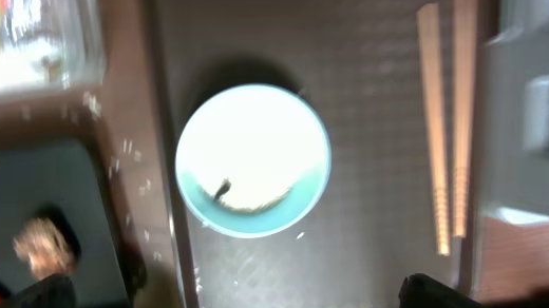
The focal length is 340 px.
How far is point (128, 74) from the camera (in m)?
0.294
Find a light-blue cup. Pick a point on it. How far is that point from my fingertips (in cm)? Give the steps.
Where the fingertips would meet: at (236, 292), depth ≈ 9.5 cm
Light-blue cup: at (257, 224), depth ≈ 29.9 cm
Ahead = object depth - fingertip depth = 29.9 - 9.5 = 20.4 cm
Right of the fingertips ≈ 1.5 cm
Down from the fingertips ≈ 1.2 cm
Distance = √(ahead² + right² + down²) = √(20.4² + 1.5² + 1.2²) = 20.5 cm
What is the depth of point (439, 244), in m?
0.348
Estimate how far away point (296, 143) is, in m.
0.310
